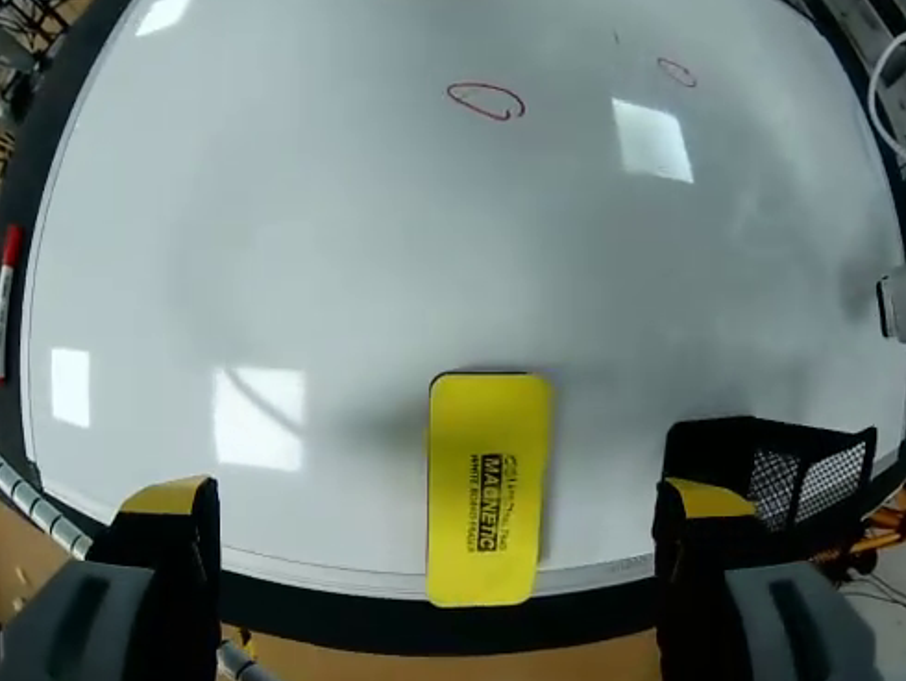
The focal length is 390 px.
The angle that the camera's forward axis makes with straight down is 3 degrees.
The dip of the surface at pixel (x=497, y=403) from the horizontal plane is 2 degrees.
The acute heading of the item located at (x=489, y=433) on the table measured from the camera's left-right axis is 89 degrees.
